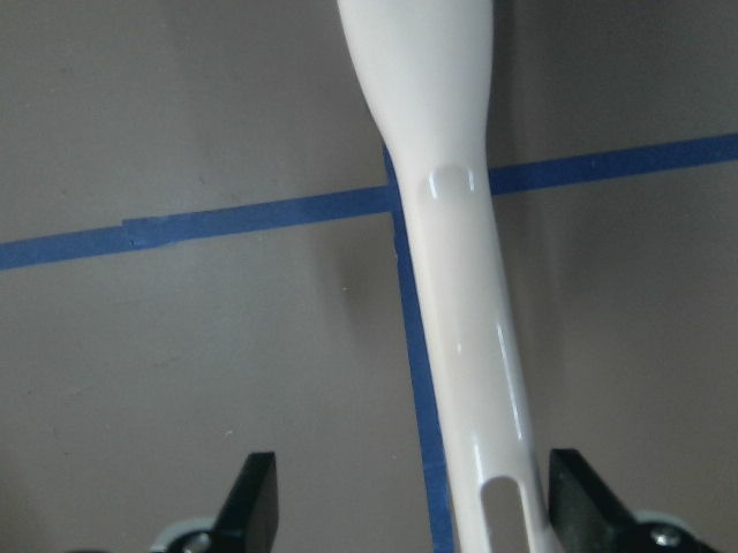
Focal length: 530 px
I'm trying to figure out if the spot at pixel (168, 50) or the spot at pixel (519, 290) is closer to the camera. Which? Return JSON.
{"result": "spot at pixel (168, 50)"}
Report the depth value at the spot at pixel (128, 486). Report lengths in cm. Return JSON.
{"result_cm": 22.9}
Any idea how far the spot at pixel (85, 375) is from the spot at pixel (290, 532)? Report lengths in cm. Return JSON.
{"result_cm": 11.3}
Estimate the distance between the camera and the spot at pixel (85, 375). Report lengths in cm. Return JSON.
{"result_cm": 21.2}
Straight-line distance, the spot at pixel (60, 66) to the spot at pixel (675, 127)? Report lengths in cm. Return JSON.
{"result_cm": 21.5}
